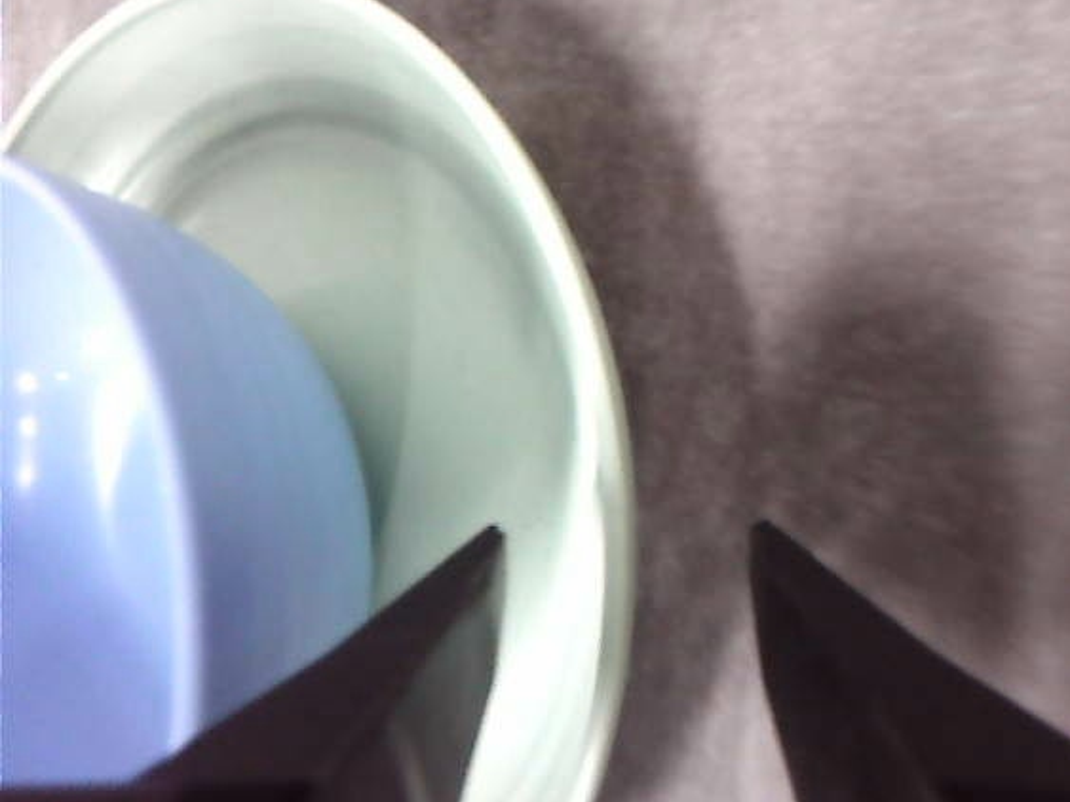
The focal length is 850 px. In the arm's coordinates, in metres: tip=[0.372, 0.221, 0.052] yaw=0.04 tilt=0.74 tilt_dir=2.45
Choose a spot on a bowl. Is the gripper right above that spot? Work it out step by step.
Bowl: pixel (187, 550)
Where the gripper would land: (630, 552)
Gap right in the picture ≈ -0.033 m
Gap up in the picture ≈ 0.002 m
Picture right, in the arm's axes = (cos(yaw), sin(yaw)) = (cos(0.04), sin(0.04)) = (0.999, 0.040)
Picture up, in the arm's axes = (-sin(yaw), cos(yaw)) = (-0.040, 0.999)
Move = gap right × picture right + gap up × picture up = -0.033 × (0.999, 0.040) + 0.002 × (-0.040, 0.999) = (-0.033, 0.001) m
Target = tip + move = (0.372, 0.221) + (-0.033, 0.001) = (0.339, 0.222) m
Distance to move = √((-0.033)² + 0.001²) = 0.033 m
Lined up (within 0.02 m)? 0.033 ≥ 0.02, so no
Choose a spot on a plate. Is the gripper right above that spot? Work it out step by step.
Plate: pixel (263, 107)
Where the gripper would land: (630, 552)
Gap right in the picture ≈ -0.094 m
Gap up in the picture ≈ 0.085 m
Picture right, in the arm's axes = (cos(yaw), sin(yaw)) = (cos(0.04), sin(0.04)) = (0.999, 0.040)
Picture up, in the arm's axes = (-sin(yaw), cos(yaw)) = (-0.040, 0.999)
Move = gap right × picture right + gap up × picture up = -0.094 × (0.999, 0.040) + 0.085 × (-0.040, 0.999) = (-0.097, 0.081) m
Target = tip + move = (0.372, 0.221) + (-0.097, 0.081) = (0.275, 0.302) m
Distance to move = √((-0.097)² + 0.081²) = 0.126 m
Lined up (within 0.02 m)? 0.126 ≥ 0.02, so no
